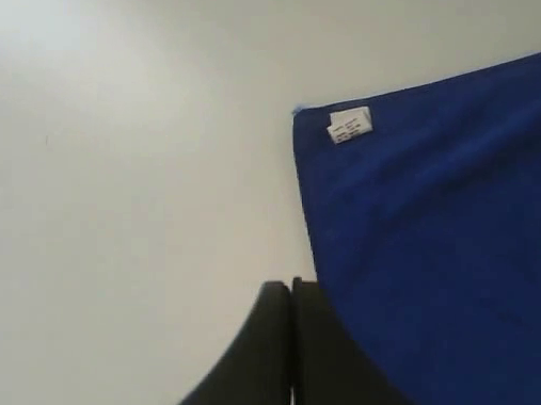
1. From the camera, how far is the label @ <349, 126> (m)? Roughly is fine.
0.33 meters
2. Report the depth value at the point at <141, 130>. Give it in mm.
374 millimeters
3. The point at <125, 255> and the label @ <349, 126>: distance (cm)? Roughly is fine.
17 centimeters
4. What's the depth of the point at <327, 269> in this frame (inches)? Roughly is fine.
13 inches
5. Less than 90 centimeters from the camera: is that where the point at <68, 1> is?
yes
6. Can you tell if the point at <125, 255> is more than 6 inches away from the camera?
yes
